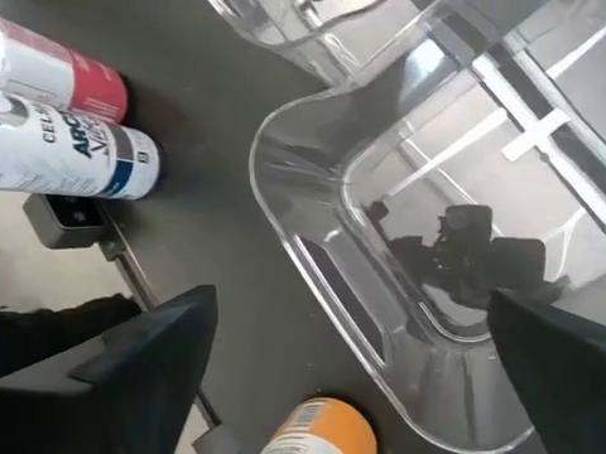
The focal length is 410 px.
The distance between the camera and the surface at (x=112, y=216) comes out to 14.0 inches.
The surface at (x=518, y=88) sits 9.5 inches from the camera.
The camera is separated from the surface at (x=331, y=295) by 7.1 inches.
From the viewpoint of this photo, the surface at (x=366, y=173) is 10.8 inches away.
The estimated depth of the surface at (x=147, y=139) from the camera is 13.0 inches.
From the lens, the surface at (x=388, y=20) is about 10.6 inches away.
